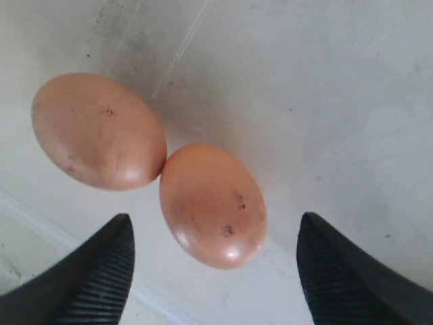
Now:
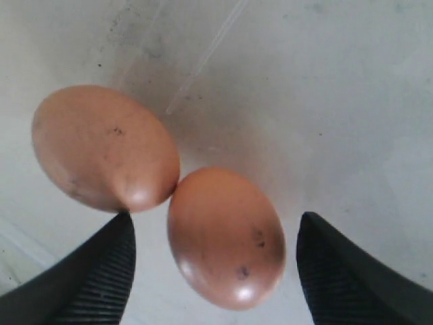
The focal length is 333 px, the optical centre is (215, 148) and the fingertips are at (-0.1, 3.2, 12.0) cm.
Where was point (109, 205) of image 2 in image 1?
[102, 181]
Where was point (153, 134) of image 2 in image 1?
[141, 115]
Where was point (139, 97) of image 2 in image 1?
[126, 83]
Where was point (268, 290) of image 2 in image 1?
[253, 248]
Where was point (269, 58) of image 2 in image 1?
[240, 45]
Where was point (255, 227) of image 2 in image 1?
[237, 192]
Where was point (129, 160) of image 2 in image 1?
[120, 138]
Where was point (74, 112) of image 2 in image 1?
[70, 95]
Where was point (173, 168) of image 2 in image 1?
[161, 148]
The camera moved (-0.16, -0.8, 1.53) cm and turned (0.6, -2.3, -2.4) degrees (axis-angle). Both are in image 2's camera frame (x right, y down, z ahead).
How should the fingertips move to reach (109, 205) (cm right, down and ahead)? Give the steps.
Same point in image 1: (102, 181)
Lens distortion: small
With the camera's turn undone = (102, 181) rotated by (-0.6, 2.3, 2.4) degrees = (115, 180)
Disparity in y = 180 - 205 = -25 px
Pixels from centre = 180 - 148 = 32 px
Depth = (focal length × move down - pixels from centre × move ahead) / disparity = (333 × (-0.8) - 32 × 1.53) / (-25) = (-266.4 - 48.96) / (-25) = -315.36 / (-25) = 12.6 cm
Right of the camera = (x - centre x) × depth / focal length = (109 - 215) × 12.6 / 333 = -4.0 cm
Down from the camera = (y - centre y) × depth / focal length = (205 - 148) × 12.6 / 333 = 2.2 cm
Offset = (right, down, depth) - fingertips = (-4.0, 2.2, 12.6) - (-0.1, 3.2, 12.0) = (-3.9, -1.0, 0.6) cm
Would closing now pinch that exact spot? maybe
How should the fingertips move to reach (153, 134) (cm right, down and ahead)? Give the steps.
Same point in image 1: (141, 115)
Lens distortion: small
With the camera's turn undone = (141, 115) rotated by (-0.6, 2.3, 2.4) degrees = (156, 116)
Disparity in y = 116 - 134 = -18 px
Pixels from centre = 116 - 148 = -32 px
Depth = (focal length × move down - pixels from centre × move ahead) / disparity = (333 × (-0.8) - (-32) × 1.53) / (-18) = (-266.4 - (-48.96)) / (-18) = -217.44 / (-18) = 12.1 cm
Right of the camera = (x - centre x) × depth / focal length = (153 - 215) × 12.1 / 333 = -2.3 cm
Down from the camera = (y - centre y) × depth / focal length = (134 - 148) × 12.1 / 333 = -0.5 cm
Offset = (right, down, depth) - fingertips = (-2.3, -0.5, 12.1) - (-0.1, 3.2, 12.0) = (-2.2, -3.7, 0.1) cm
Would closing now pinch that exact spot? no
